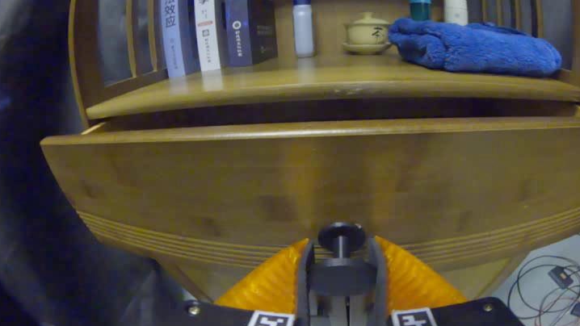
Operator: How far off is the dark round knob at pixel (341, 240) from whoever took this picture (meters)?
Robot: 0.14 m.
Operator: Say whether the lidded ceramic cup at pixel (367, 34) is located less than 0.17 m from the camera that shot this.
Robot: No.
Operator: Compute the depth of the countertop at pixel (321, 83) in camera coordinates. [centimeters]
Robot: 18 cm.
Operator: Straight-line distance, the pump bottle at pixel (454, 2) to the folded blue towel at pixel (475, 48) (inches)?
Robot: 11 in.
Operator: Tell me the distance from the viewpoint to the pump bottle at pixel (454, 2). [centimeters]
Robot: 31 cm.
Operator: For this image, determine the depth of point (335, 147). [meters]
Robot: 0.12 m.
